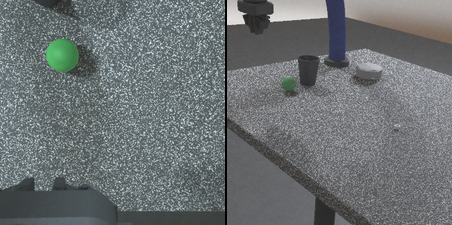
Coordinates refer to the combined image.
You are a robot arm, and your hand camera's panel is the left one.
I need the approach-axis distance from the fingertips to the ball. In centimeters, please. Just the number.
14
